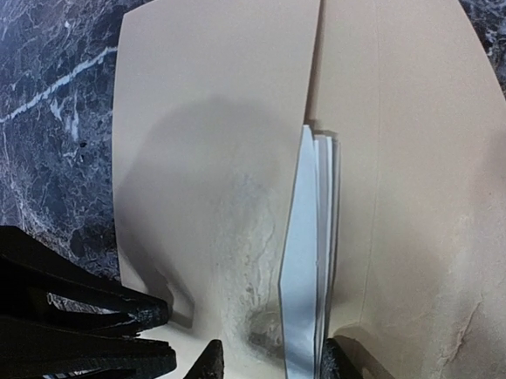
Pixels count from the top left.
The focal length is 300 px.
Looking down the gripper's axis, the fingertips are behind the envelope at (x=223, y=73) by 43 millimetres.
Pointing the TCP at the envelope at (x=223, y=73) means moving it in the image up.
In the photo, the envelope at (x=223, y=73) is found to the left of the gripper.
